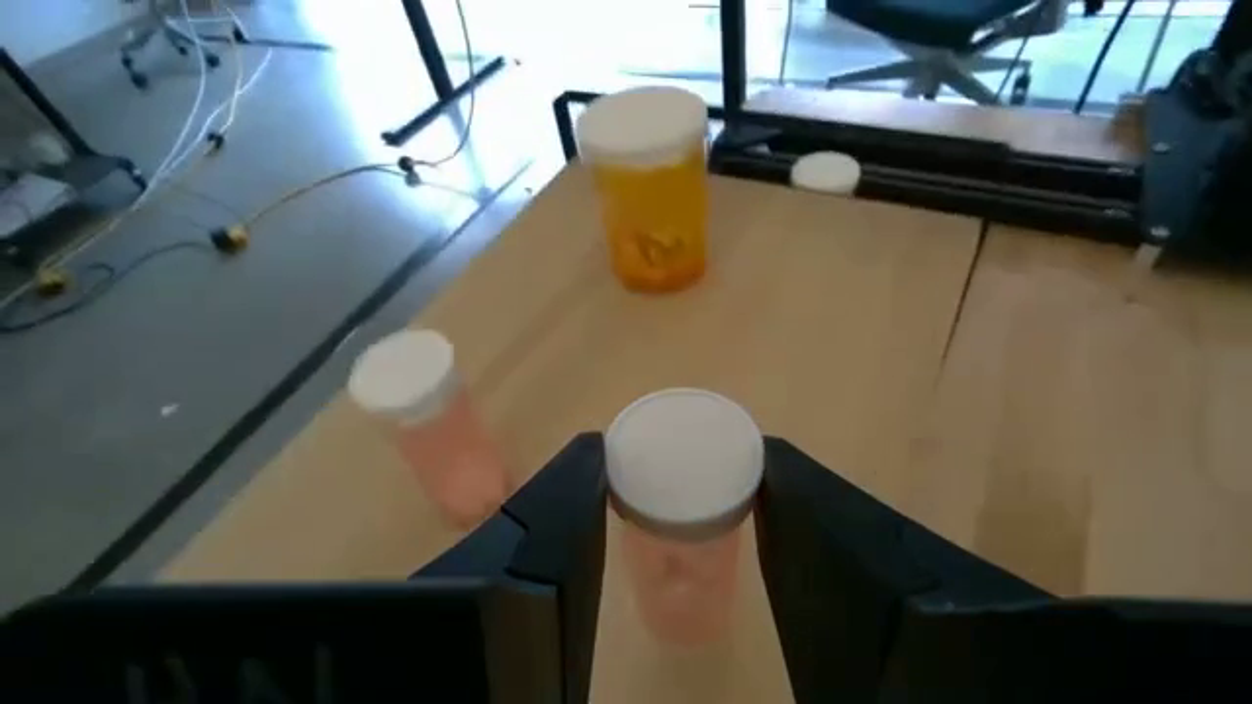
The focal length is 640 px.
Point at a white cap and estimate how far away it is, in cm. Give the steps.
Pixel: (640, 128)
Opposite edges: (578, 127), (707, 127)
Apparent span = 707 - 578 = 129 px
Physical span ~ 4.4 cm
Distance = focal length * physical span / apparent span = 640 * 4.4 / 129 = 21.8 cm
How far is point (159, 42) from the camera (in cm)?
401.8
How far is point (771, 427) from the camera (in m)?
0.202
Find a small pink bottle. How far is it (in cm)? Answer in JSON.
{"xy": [405, 388], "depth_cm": 15.3}
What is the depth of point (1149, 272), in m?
0.412
